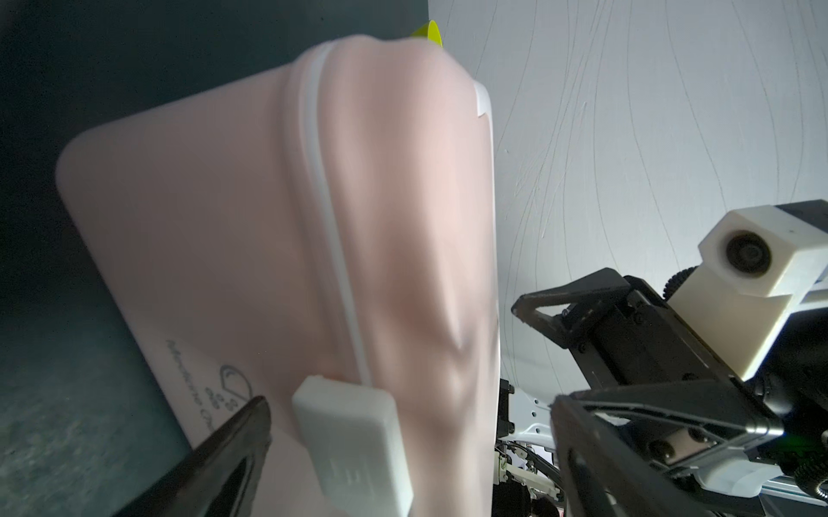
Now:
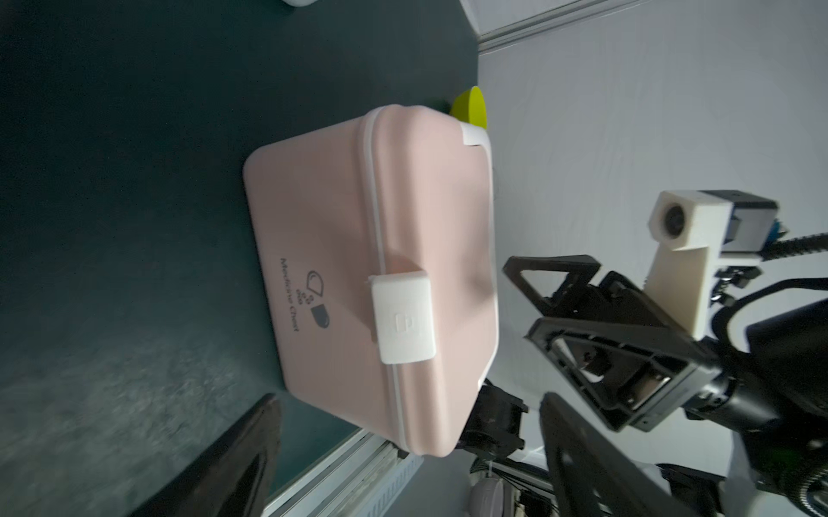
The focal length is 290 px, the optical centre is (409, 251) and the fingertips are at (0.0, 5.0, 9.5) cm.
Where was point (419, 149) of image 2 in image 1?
[435, 148]
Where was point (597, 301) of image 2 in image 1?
[616, 320]
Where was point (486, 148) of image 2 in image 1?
[489, 116]
